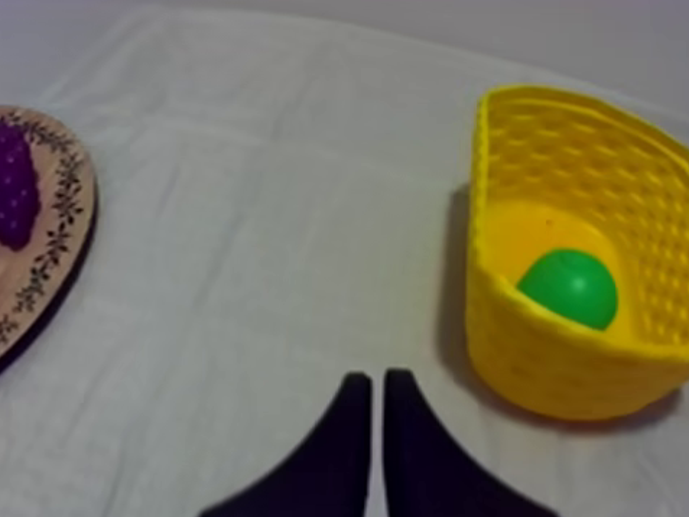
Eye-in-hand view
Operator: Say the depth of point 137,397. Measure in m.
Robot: 0.290 m
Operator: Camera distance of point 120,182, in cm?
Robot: 39.5 cm
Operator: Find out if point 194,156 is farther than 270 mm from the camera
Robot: yep
